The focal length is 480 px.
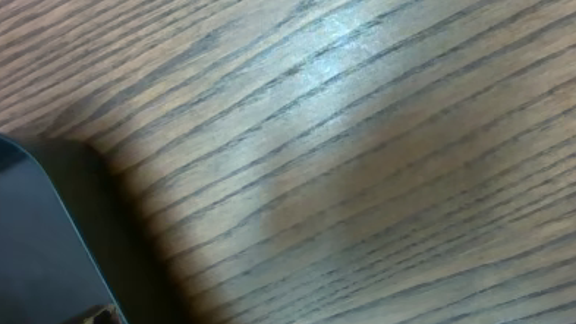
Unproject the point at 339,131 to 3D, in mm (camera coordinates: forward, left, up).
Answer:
(180, -20, 12)

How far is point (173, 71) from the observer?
188 millimetres

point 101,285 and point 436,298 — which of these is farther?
point 101,285

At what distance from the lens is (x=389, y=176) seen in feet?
0.586

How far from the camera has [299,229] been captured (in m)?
0.188

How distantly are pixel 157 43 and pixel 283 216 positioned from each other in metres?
0.082

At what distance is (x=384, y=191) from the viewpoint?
0.590ft

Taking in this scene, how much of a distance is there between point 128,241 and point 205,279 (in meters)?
0.034

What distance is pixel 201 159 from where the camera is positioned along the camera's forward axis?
0.191 meters

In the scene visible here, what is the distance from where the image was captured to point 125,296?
16.8 centimetres

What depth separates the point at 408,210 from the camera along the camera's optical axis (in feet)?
0.588

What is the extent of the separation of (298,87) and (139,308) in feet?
0.318

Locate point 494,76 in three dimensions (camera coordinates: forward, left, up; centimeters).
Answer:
(16.6, -7.6, 3.1)

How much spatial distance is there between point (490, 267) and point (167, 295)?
128 mm

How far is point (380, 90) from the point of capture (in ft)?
0.572

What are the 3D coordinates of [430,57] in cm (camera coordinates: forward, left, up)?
(16.9, -5.2, 3.8)

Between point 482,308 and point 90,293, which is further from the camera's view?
point 90,293

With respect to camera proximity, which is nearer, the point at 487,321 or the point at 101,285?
the point at 487,321

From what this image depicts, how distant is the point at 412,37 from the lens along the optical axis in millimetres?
169

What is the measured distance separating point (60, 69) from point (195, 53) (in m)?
0.054

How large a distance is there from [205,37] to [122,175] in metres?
0.064
